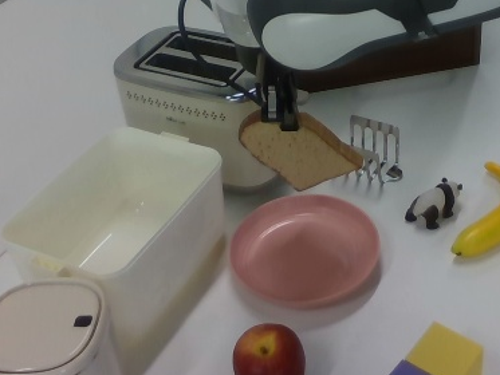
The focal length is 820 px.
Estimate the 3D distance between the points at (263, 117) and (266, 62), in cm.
6.8
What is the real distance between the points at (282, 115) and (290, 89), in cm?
4.2
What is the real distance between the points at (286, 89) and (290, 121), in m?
0.039
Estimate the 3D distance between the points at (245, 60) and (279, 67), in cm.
3.6
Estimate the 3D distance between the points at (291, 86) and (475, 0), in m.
0.326
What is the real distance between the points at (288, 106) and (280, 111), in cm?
5.3
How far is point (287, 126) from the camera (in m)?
0.971
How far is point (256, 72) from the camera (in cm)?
87.3
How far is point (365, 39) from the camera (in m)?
0.670
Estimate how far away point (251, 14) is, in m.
0.698
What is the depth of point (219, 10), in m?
0.817
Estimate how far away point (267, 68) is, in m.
0.864
